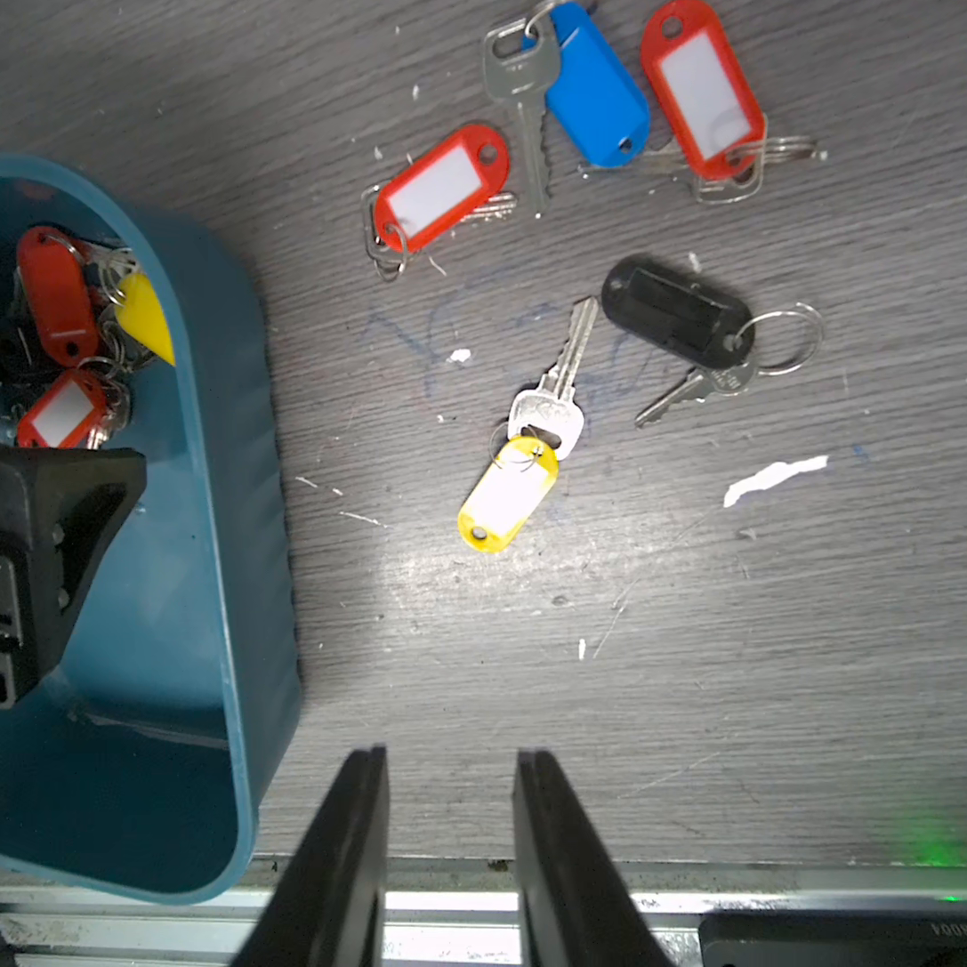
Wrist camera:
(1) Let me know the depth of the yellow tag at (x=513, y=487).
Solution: That's 21.6 centimetres.
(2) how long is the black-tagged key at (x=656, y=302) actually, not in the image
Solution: Best guess, 4.9 centimetres.
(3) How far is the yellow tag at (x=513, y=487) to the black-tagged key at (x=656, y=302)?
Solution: Looks like 7.6 centimetres.
